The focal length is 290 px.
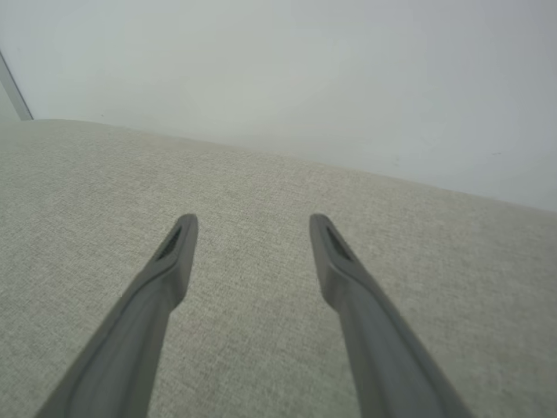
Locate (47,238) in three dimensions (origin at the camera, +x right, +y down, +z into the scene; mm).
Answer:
(-168, 22, 189)

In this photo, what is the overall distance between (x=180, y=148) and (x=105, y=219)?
0.147 meters

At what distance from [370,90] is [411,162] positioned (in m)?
0.118

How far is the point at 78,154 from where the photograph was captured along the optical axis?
307 mm

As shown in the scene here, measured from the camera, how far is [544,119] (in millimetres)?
338

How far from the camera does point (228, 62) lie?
436 millimetres

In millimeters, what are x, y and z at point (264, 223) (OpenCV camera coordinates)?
(-10, 10, 210)

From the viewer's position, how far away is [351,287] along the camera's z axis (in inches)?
3.08

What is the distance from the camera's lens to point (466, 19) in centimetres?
31.3

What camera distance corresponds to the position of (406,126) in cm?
39.8

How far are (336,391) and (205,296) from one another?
0.080m

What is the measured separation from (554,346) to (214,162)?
10.98 inches

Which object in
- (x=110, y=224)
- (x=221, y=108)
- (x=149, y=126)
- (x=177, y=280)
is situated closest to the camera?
(x=177, y=280)

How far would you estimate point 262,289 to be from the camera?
0.163 metres

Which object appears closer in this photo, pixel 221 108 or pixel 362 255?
pixel 362 255

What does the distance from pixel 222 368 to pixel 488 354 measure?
0.410 ft

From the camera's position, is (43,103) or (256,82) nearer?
(256,82)

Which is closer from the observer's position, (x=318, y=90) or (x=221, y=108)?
(x=318, y=90)

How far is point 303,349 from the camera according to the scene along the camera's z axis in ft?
0.452

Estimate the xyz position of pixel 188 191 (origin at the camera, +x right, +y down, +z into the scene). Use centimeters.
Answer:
(-7.9, -1.5, 24.2)

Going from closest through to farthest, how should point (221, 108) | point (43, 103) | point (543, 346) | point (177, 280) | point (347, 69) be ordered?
1. point (177, 280)
2. point (543, 346)
3. point (347, 69)
4. point (221, 108)
5. point (43, 103)

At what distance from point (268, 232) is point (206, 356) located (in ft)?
0.300

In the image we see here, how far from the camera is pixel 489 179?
1.298 feet
